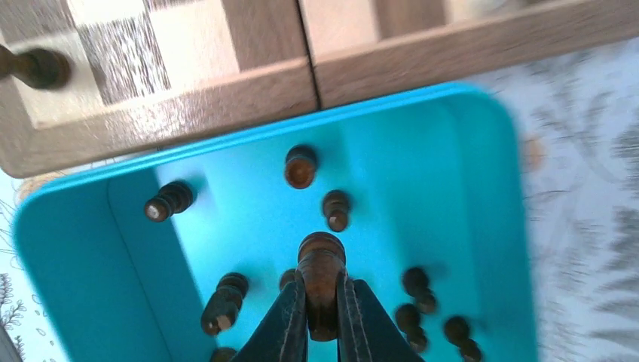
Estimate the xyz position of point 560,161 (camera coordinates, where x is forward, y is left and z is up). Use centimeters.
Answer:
(17.0, -12.7, 1.2)

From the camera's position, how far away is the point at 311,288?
88 millimetres

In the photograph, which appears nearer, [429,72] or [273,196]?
[429,72]

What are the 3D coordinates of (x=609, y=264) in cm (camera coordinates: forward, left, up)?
(18.5, -16.6, -4.6)

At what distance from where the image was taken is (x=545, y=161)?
17.0cm

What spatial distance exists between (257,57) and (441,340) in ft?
0.61

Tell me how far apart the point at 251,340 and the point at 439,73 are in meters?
0.12

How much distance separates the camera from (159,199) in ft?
0.48

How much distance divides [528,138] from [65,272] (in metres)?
0.22

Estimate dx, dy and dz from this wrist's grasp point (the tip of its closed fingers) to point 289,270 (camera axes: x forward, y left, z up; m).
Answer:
(0.083, 0.019, -0.014)

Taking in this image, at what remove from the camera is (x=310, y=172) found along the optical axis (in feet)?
0.45

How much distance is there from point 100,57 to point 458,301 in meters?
0.21

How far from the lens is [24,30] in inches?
5.10

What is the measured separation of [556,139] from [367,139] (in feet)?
0.33

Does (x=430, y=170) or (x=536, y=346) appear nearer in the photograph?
(x=536, y=346)

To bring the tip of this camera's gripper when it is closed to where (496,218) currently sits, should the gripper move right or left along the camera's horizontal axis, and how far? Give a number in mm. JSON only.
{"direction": "right", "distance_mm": 73}

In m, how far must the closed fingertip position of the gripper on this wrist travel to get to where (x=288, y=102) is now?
0.08

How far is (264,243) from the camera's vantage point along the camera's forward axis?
0.576 ft

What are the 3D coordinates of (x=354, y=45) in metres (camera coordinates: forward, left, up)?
(0.131, -0.014, 0.056)

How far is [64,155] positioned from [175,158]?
0.234 ft

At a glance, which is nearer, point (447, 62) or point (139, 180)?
point (447, 62)

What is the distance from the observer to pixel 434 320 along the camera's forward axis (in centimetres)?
18.9

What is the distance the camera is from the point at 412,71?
134 mm

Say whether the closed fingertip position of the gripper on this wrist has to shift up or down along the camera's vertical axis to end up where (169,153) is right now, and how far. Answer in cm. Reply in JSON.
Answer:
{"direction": "up", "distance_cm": 4.4}

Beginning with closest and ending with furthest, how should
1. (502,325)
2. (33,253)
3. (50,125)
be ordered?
(33,253) → (50,125) → (502,325)

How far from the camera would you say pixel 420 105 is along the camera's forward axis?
15.9 cm

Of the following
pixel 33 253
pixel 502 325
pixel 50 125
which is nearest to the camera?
pixel 33 253
